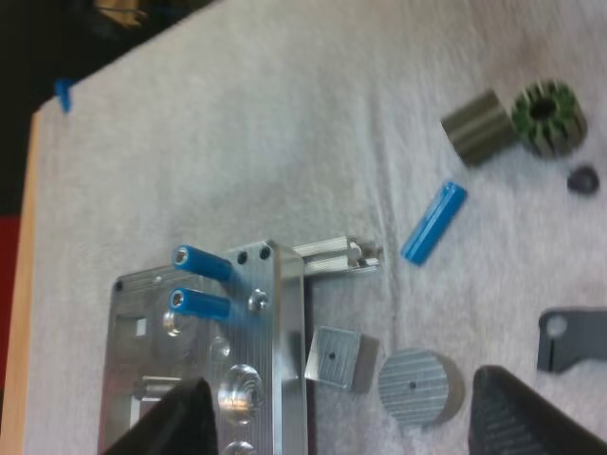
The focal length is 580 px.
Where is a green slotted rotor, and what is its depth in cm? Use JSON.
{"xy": [548, 120], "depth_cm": 36.5}
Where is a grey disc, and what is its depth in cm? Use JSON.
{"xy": [420, 386], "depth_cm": 37.3}
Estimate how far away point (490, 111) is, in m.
0.39
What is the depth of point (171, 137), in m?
0.63
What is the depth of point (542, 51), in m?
0.42
